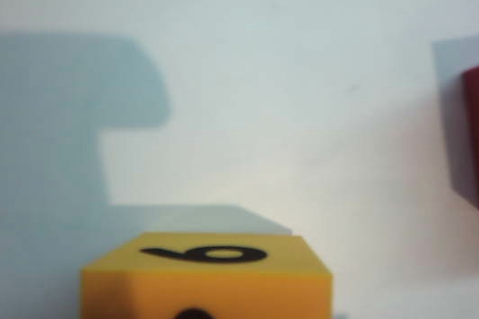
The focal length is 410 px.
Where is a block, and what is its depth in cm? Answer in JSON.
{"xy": [228, 306], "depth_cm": 7.8}
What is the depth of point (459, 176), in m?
0.141
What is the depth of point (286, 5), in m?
0.132
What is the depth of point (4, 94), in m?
0.122
